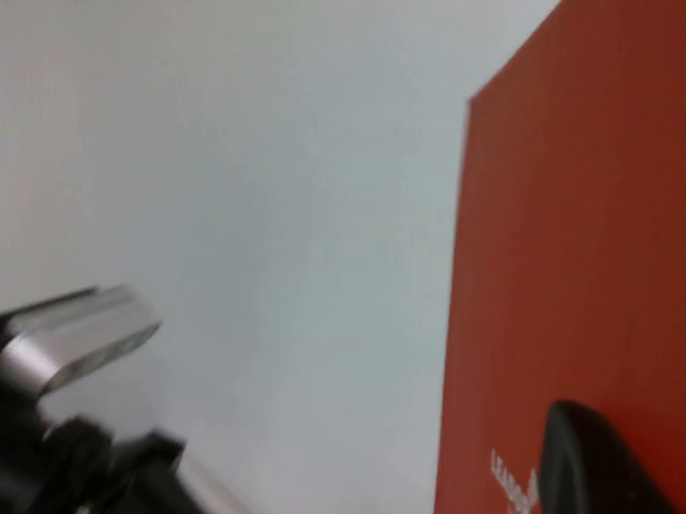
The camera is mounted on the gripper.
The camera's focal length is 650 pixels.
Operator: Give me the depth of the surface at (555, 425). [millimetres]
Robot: 107 millimeters
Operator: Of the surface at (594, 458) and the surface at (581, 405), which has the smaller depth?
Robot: the surface at (594, 458)
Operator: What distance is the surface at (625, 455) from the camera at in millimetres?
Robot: 91 millimeters
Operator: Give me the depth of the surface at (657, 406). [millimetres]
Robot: 96 millimeters
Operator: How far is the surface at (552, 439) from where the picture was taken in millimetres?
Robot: 109 millimeters
